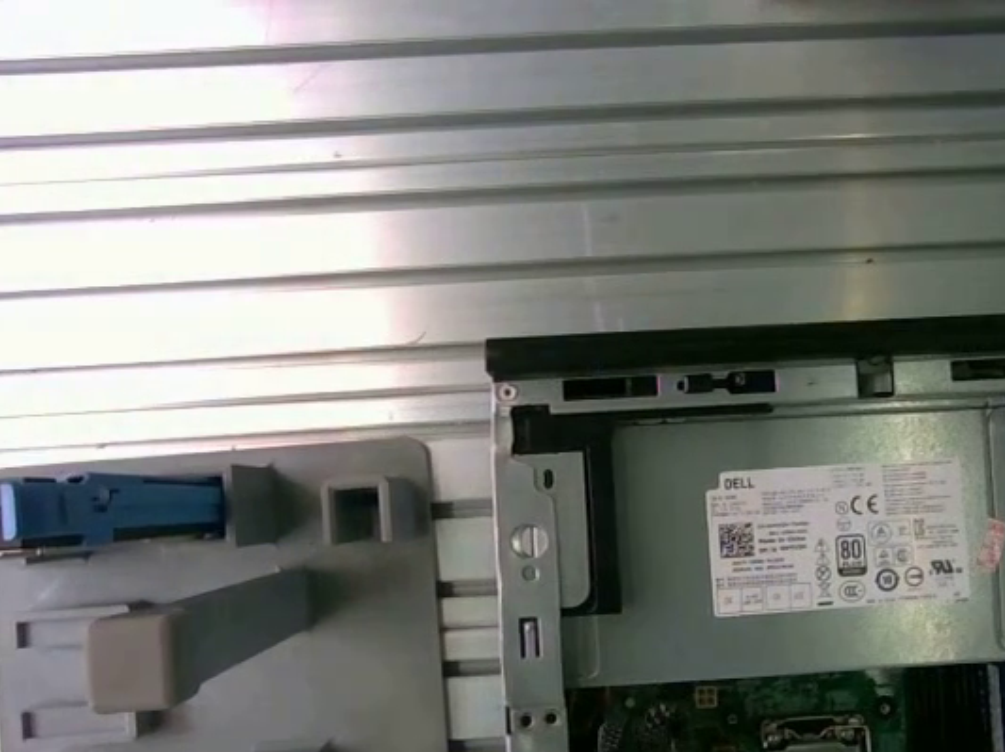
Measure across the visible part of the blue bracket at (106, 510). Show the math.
True size ≈ 2.3 cm
Opposite edges: (105, 475), (108, 543)
Size in pixels = √((108 - 105)² + (543 - 475)²) = 68 px
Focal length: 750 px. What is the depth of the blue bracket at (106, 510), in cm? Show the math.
Depth = focal length × true size / size in pixels = 750 × 2.3 / 68 = 25.4 cm
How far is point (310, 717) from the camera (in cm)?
36.4
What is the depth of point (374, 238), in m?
0.378
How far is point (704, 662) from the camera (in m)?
0.219
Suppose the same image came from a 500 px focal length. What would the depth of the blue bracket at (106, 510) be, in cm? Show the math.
Depth = focal length × true size / size in pixels = 500 × 2.3 / 68 = 16.9 cm
